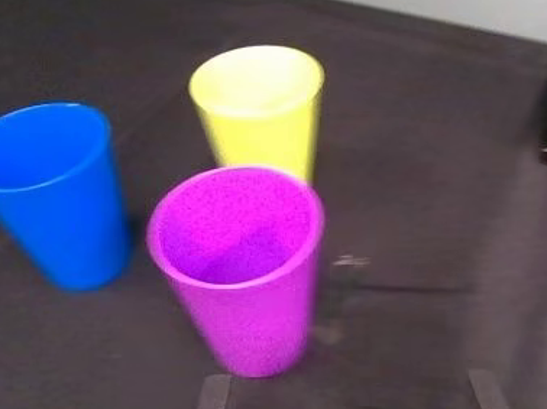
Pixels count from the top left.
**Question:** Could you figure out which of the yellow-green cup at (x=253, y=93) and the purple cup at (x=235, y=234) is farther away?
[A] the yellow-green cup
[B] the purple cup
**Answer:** [A] the yellow-green cup

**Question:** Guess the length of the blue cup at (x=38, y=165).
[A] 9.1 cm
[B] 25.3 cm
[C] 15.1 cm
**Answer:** [A] 9.1 cm

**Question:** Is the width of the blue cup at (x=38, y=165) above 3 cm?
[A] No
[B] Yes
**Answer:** [B] Yes

